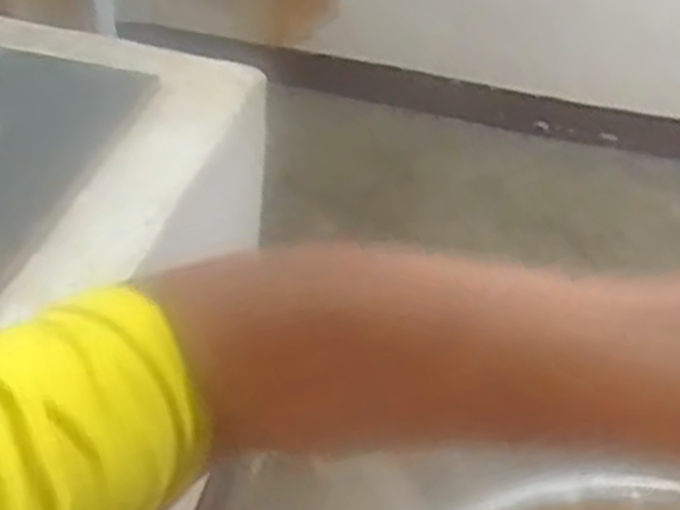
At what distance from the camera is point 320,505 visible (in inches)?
67.09

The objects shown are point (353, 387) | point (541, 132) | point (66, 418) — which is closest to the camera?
point (66, 418)

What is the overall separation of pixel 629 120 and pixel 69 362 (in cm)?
258.6

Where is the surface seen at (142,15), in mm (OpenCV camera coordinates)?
(-589, -715, 2794)

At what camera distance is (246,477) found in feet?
5.691

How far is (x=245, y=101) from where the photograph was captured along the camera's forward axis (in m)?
1.342

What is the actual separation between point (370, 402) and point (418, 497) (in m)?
1.401

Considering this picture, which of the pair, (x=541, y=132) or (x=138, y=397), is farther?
(x=541, y=132)

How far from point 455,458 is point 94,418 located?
1.436 m

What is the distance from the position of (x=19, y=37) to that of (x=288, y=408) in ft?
3.979

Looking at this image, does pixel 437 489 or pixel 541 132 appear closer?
pixel 437 489

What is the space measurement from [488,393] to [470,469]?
138.4cm

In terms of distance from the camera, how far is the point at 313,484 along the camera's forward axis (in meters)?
1.735

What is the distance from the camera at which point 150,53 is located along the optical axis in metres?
1.374

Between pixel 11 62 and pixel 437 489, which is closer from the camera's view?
pixel 11 62

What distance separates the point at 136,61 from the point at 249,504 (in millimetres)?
832

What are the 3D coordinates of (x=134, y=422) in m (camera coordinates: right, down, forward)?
(-0.068, 0.056, 0.306)

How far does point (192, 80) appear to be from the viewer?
4.426 ft

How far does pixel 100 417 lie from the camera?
29.9cm

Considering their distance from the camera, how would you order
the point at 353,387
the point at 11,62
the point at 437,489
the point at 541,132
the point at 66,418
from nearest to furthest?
1. the point at 66,418
2. the point at 353,387
3. the point at 11,62
4. the point at 437,489
5. the point at 541,132

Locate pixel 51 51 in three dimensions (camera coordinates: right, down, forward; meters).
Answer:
(-0.425, -0.300, 1.372)

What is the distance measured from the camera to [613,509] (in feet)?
2.954

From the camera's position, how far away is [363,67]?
2820 millimetres
